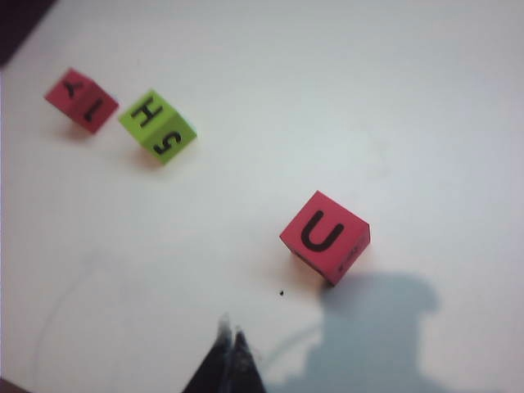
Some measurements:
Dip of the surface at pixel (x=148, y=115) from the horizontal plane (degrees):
0
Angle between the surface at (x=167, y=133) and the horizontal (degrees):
89
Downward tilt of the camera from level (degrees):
61
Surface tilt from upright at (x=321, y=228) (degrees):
89
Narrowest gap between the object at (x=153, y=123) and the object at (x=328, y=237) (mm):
172
